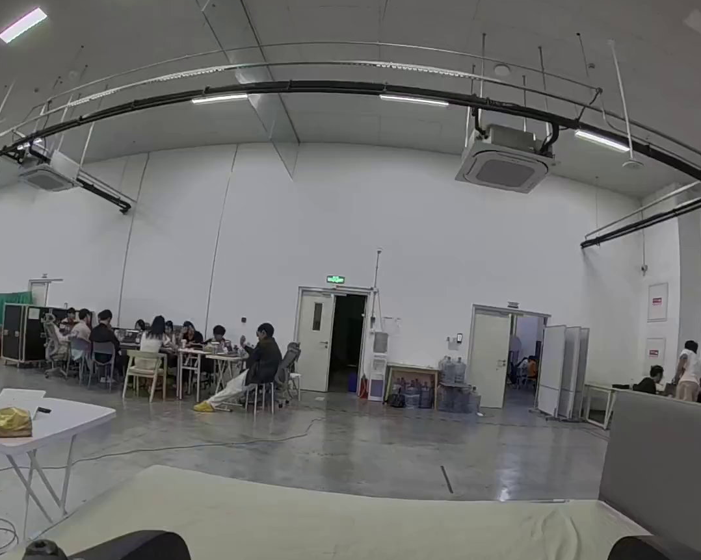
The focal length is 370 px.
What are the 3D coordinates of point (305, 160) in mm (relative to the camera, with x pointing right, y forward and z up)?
(-1033, 8051, 2683)

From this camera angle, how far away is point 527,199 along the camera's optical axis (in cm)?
761.4

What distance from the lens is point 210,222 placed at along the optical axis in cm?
795.5

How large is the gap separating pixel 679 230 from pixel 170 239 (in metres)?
11.263

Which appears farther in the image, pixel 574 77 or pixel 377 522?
pixel 574 77

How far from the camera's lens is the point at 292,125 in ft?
24.317

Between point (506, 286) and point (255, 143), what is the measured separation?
641.5 centimetres

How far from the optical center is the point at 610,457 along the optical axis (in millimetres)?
1161

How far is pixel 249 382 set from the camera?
475.9 centimetres

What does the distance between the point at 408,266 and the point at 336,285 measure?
150.0cm

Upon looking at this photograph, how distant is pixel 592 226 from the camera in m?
7.404

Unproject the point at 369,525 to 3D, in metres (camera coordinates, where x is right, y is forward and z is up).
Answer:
(0.041, 1.011, -0.787)

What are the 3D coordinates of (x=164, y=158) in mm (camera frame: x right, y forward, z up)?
(-4579, 8330, 3167)

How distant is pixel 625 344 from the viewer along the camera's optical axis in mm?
6825

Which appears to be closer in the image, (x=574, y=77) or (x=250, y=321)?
(x=574, y=77)

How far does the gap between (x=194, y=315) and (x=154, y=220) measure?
2564 millimetres

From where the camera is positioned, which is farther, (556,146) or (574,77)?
(556,146)

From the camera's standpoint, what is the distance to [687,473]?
719 millimetres

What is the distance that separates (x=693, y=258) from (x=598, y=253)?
2295 mm

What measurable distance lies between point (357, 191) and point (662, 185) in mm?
6944

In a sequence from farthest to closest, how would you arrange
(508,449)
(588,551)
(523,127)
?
(523,127)
(508,449)
(588,551)

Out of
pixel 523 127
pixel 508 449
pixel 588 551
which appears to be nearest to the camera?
pixel 588 551

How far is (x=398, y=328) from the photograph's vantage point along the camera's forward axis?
730.4 centimetres
